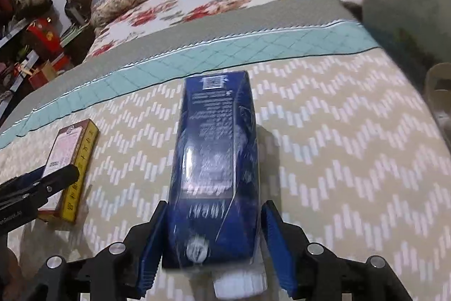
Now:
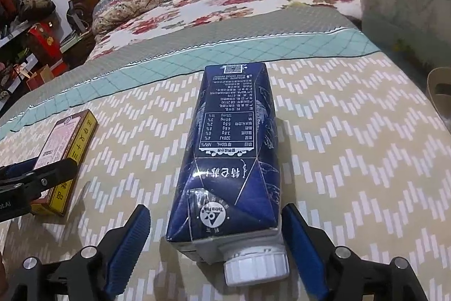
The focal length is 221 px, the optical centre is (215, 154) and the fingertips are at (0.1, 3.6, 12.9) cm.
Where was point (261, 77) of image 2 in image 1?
[242, 93]
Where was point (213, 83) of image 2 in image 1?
[192, 104]
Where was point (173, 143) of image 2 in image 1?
[169, 153]
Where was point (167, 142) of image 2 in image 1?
[163, 152]
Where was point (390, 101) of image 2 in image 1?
[384, 106]
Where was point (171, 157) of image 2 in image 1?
[167, 167]
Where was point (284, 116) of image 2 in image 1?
[273, 125]
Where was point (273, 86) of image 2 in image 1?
[265, 91]
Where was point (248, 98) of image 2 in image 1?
[227, 123]
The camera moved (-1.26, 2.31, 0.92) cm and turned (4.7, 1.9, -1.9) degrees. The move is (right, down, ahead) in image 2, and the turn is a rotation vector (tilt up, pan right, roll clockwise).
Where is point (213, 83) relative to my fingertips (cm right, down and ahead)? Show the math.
Same point in image 1: (192, 104)
Lens distortion: small
With the camera's turn undone = (192, 104) rotated by (-4.7, -1.9, 1.9) degrees = (186, 122)
Shift in y = 122 − 83 = 39 px
Pixels from centre = 122 − 154 = -32 px
Depth = (focal length × move down − pixels from centre × move ahead) ÷ shift = (221 × 2.31 − (-32) × 0.92) ÷ 39 = (510.51 − (-29.44)) ÷ 39 = 539.95 ÷ 39 = 13.8 cm
Right of the camera ≈ -0.1 cm
Down from the camera ≈ -4.6 cm
From the fingertips = (right, down, depth) − fingertips = (-0.1, -4.6, 13.8) − (0.1, 3.6, 12.9) = (-0.2, -8.2, 0.9) cm
Between the fingers? no
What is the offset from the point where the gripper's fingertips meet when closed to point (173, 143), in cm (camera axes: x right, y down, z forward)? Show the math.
Same point in image 1: (169, 153)
Lens distortion: small
With the camera's turn undone = (169, 153) rotated by (-4.7, -1.9, 1.9) degrees = (161, 170)
Shift in y = 170 − 143 = 27 px
Pixels from centre = 170 − 154 = 16 px
Depth = (focal length × move down − pixels from centre × move ahead) ÷ shift = (221 × 2.31 − 16 × 0.92) ÷ 27 = (510.51 − 14.72) ÷ 27 = 495.79 ÷ 27 = 18.4 cm
Right of the camera = (x − centre x) × depth ÷ focal length = (173 − 215) × 18.4 ÷ 221 = -3.5 cm
Down from the camera = (y − centre y) × depth ÷ focal length = (143 − 154) × 18.4 ÷ 221 = -0.9 cm
From the fingertips = (right, down, depth) − fingertips = (-3.5, -0.9, 18.4) − (0.1, 3.6, 12.9) = (-3.6, -4.5, 5.5) cm
Between the fingers? no
